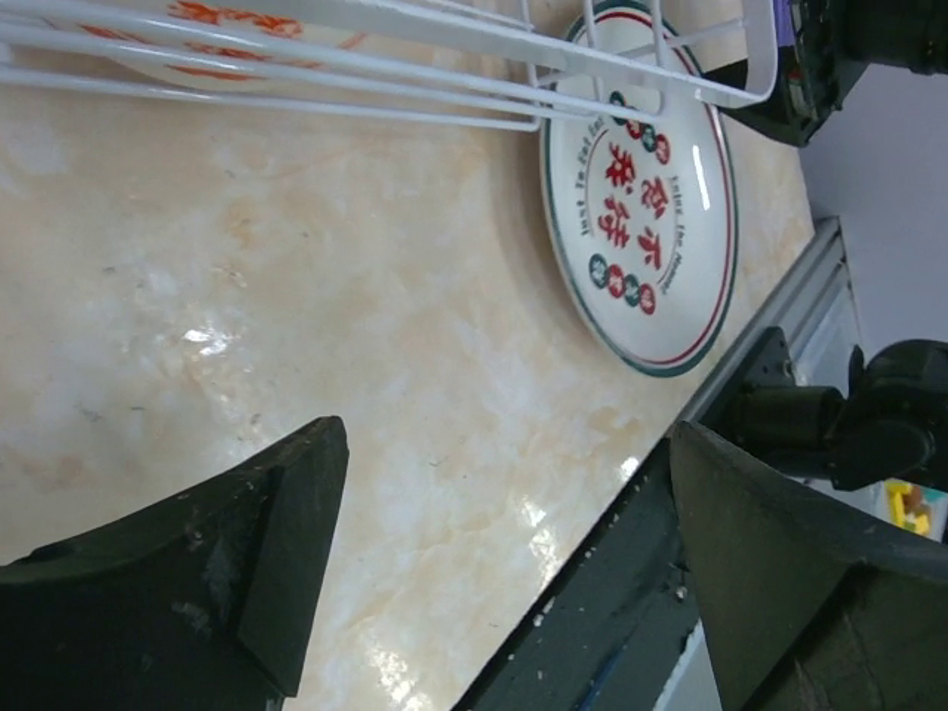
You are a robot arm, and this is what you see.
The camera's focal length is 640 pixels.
Taken left-right from the claw, the rack seen at x=448, y=95 is located 2 centimetres to the left.
